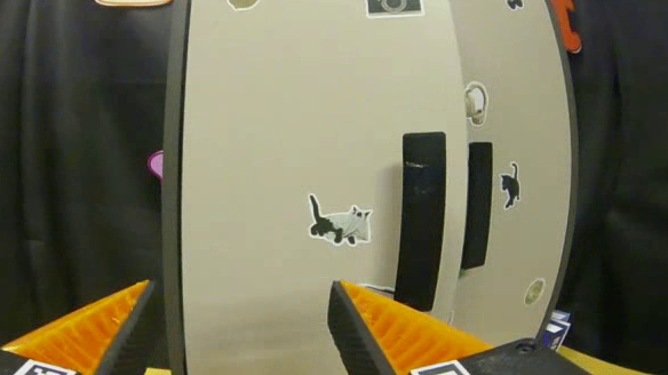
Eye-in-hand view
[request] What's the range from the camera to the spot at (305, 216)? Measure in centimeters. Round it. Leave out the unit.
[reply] 33
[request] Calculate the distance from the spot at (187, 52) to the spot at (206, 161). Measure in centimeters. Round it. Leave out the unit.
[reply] 13
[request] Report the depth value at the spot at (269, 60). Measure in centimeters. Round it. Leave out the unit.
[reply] 32
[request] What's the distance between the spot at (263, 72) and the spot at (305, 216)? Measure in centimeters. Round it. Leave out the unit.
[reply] 16
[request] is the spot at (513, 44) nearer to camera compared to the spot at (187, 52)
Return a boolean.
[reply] false
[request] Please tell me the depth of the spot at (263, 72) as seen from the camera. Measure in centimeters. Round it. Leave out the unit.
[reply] 32
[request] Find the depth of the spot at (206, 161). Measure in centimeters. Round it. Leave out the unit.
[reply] 32
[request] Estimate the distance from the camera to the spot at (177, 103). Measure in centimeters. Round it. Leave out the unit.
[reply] 31
